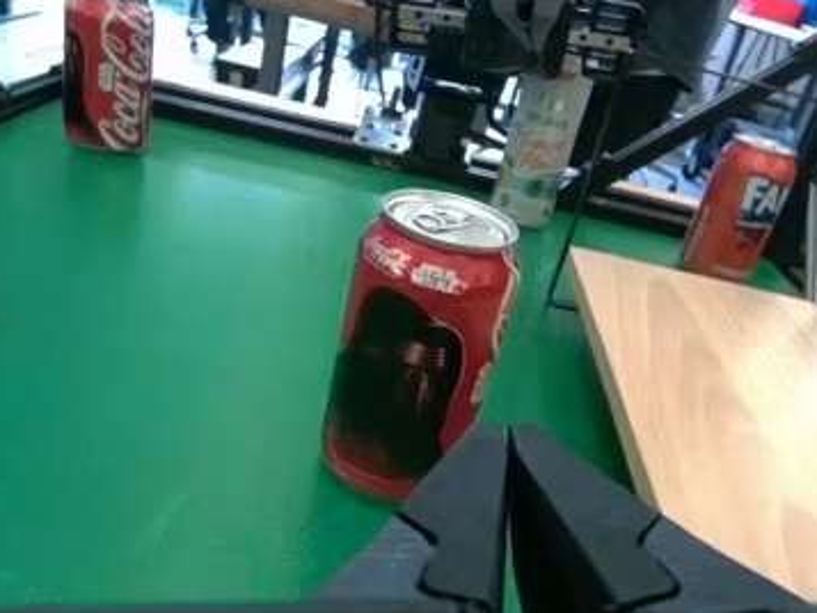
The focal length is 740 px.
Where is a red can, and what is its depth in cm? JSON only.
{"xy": [110, 14], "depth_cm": 60.9}
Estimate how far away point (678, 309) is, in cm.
44.8
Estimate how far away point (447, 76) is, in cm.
70.9
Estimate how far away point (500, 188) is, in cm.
68.2
